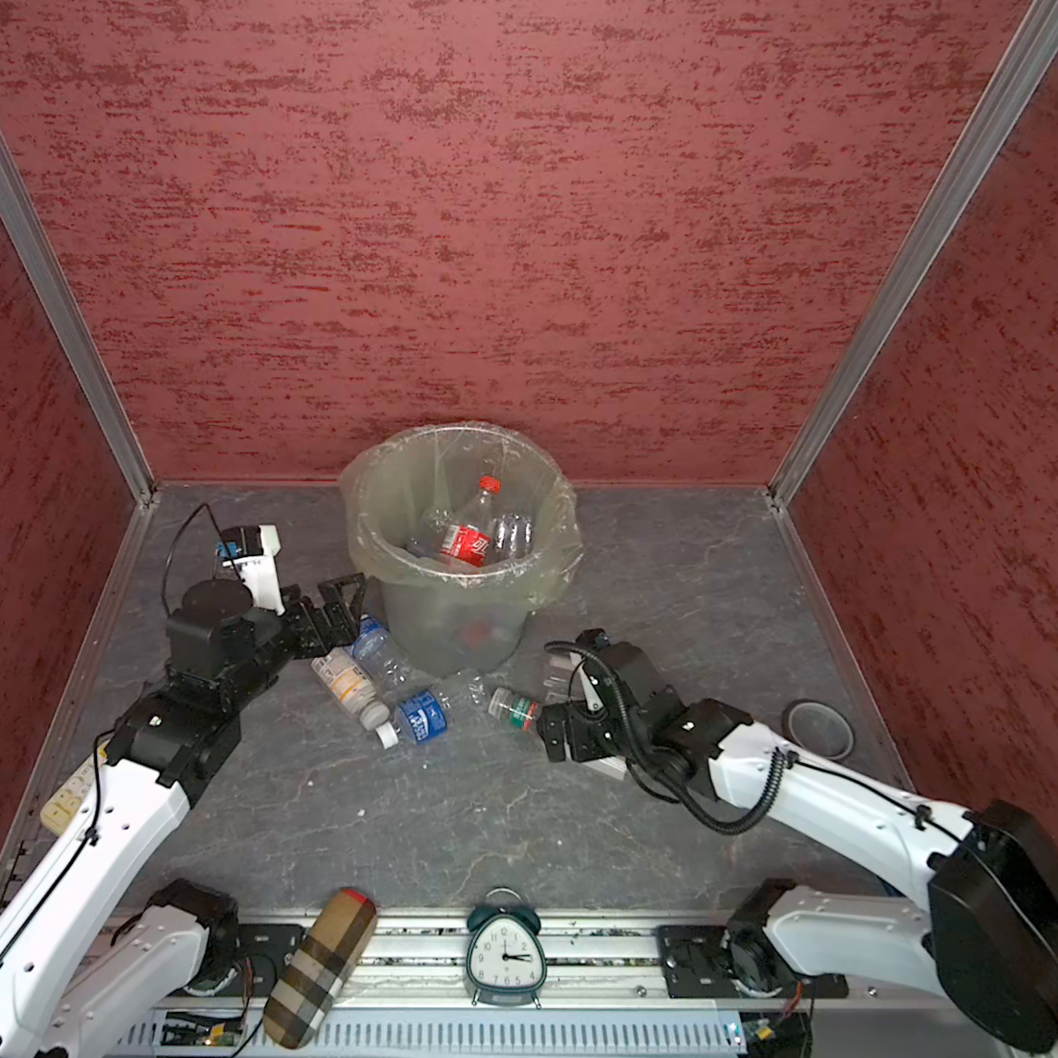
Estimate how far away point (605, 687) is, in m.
0.681
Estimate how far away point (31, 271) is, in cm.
92.7
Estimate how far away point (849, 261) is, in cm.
93.8
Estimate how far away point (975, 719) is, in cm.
83.5
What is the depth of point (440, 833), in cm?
85.4
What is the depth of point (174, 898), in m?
0.665
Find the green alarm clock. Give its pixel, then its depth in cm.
(505, 956), 72.8 cm
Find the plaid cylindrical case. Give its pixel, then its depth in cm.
(310, 982), 71.3 cm
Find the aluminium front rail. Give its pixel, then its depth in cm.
(399, 959), 77.0 cm
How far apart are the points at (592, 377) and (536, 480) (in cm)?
28.8
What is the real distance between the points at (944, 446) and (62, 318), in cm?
124.2
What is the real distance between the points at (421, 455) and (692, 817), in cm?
54.7
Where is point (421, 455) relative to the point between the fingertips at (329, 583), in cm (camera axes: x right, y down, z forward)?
10.1, -16.7, 15.6
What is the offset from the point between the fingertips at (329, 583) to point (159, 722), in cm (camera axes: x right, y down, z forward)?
-10.2, 10.0, -21.8
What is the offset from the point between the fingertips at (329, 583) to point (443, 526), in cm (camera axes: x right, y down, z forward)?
13.1, -7.2, 21.9
